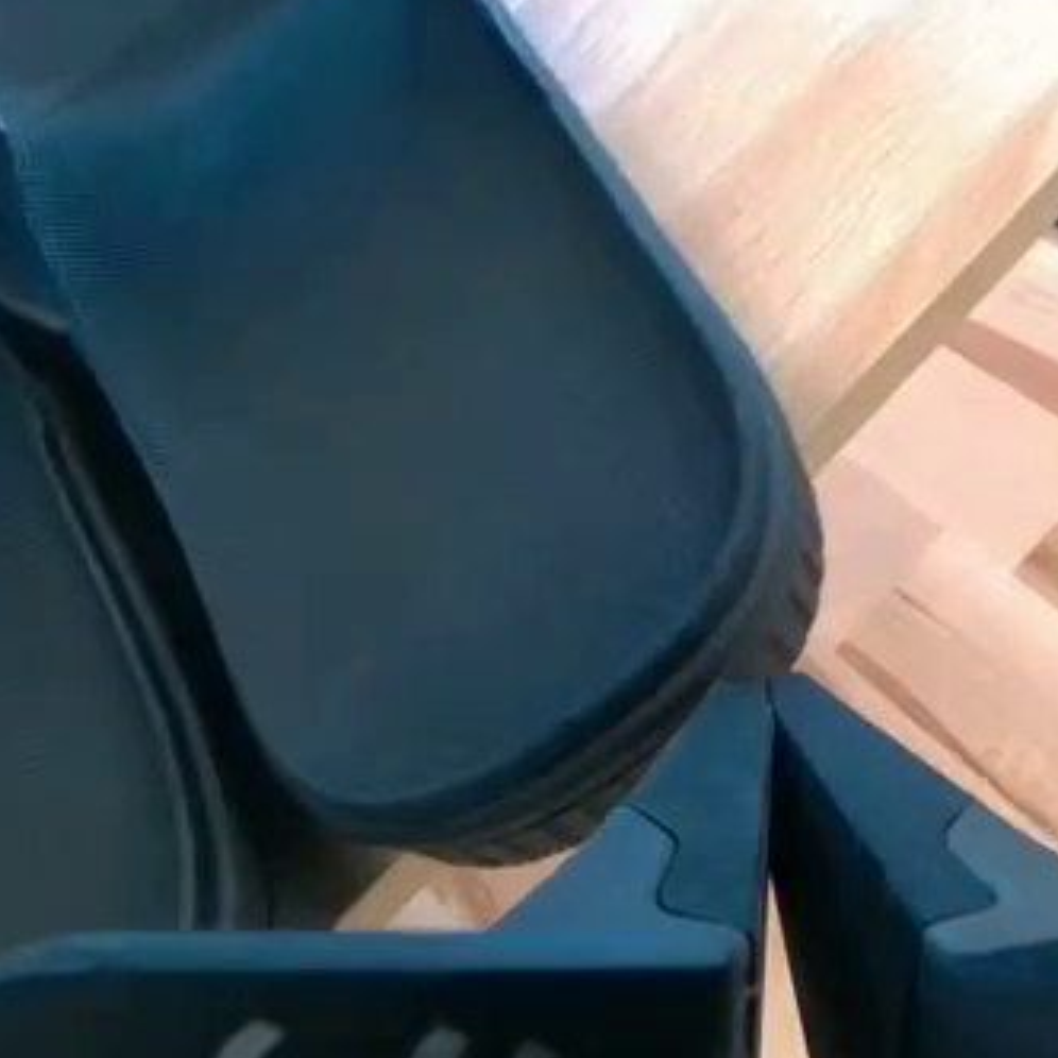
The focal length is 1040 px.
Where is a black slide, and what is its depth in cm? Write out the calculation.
Position in the image: (419, 358)
Opposite edges: (148, 465), (621, 183)
Apparent span = √((621 - 148)² + (465 - 183)²) = 551 px
Real span ≈ 8.2 cm
Distance from the camera = focal length · real span / apparent span = 1040 · 8.2 / 551 = 15.5 cm
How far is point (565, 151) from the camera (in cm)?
14.9
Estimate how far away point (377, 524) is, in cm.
13.6
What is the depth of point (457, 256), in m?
0.149
